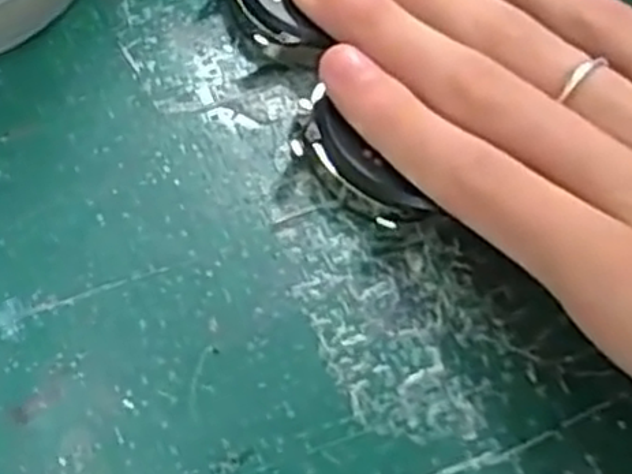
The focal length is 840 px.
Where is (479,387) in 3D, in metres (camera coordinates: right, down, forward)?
(0.029, 0.029, 0.187)

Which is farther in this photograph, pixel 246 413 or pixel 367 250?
pixel 367 250

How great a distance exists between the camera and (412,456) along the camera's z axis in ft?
0.578

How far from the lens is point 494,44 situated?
0.669 ft

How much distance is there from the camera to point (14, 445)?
15.3cm

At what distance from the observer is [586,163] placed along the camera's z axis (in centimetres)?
18.7

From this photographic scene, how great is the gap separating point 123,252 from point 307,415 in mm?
50

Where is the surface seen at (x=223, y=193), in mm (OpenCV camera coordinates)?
(-22, -10, 195)

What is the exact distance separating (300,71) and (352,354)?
76 mm

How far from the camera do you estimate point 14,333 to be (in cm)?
16.5

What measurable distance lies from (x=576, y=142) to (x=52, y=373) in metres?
0.115

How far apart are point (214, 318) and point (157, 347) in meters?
0.014

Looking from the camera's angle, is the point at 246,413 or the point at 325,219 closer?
the point at 246,413

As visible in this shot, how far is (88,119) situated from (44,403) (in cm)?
7.1

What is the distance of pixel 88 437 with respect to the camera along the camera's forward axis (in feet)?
0.520

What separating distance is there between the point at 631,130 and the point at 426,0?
0.051 m

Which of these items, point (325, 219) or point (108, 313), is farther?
point (325, 219)

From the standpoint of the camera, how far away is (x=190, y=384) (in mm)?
170

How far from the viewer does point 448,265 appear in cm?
20.1

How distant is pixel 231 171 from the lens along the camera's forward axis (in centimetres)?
19.9

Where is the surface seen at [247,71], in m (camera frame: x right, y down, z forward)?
(-0.018, -0.042, 0.216)
